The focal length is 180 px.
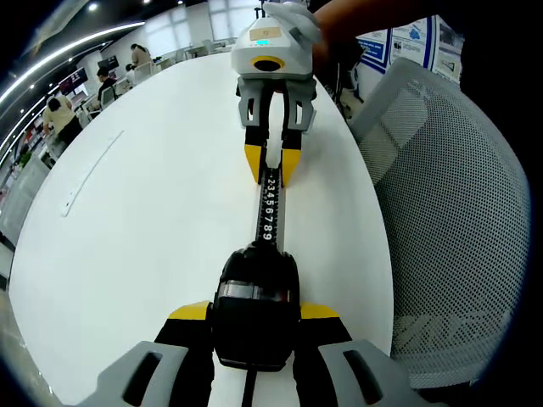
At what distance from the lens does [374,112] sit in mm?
261

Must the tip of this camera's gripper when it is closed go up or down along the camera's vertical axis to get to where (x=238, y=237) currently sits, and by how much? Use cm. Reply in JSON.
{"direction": "up", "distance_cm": 3.4}

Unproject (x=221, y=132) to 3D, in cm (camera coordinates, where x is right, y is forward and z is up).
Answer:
(-7.9, 29.8, 15.0)

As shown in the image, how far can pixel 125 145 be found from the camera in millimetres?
330

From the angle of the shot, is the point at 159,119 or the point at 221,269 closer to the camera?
the point at 221,269

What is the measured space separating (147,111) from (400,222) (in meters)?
0.722

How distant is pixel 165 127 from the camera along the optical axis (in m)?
0.339

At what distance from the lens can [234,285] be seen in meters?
0.085

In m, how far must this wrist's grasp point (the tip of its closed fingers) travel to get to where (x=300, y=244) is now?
0.081

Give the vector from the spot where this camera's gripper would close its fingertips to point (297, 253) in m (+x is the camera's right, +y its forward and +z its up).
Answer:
(0.030, 0.063, 0.019)

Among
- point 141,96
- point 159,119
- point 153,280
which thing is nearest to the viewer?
point 153,280

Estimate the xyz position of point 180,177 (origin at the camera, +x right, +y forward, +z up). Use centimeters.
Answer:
(-12.6, 24.4, 5.5)

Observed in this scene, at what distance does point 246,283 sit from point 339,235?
13.7cm

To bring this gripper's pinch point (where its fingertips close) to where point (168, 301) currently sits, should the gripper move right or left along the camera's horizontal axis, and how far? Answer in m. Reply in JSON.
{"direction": "left", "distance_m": 0.105}

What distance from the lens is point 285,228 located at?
19.3 centimetres

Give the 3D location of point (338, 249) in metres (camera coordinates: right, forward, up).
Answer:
(0.078, 0.177, -0.037)

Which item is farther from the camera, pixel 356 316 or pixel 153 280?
pixel 153 280

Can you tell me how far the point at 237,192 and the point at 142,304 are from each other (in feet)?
0.599

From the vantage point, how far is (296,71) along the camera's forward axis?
4.96 inches

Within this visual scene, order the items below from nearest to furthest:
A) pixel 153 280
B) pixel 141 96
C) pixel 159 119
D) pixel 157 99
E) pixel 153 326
1. pixel 153 326
2. pixel 153 280
3. pixel 159 119
4. pixel 157 99
5. pixel 141 96

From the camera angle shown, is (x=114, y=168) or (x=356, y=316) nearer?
(x=356, y=316)

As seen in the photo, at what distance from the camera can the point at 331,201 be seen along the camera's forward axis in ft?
0.685

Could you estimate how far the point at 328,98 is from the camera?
375 millimetres

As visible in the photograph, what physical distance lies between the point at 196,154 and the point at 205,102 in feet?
0.792

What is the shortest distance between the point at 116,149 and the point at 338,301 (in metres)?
0.552

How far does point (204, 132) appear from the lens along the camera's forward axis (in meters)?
0.303

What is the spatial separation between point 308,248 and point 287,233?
0.090 ft
